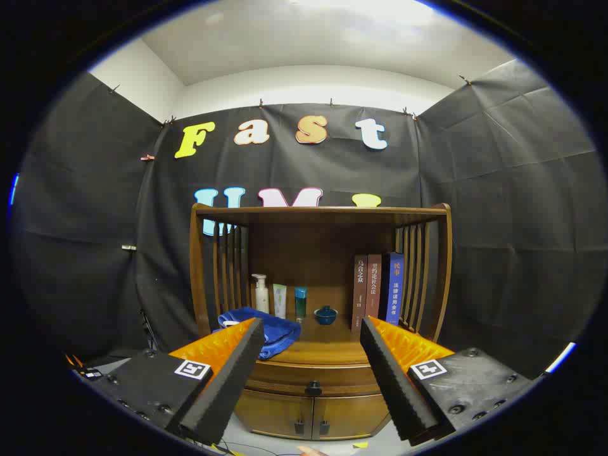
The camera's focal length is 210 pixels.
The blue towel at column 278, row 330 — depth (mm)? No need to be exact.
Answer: roughly 500 millimeters
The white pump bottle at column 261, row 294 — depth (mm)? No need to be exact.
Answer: roughly 716 millimeters
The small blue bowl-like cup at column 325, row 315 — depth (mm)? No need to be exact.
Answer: roughly 651 millimeters
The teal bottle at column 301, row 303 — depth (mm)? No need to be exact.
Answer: roughly 709 millimeters
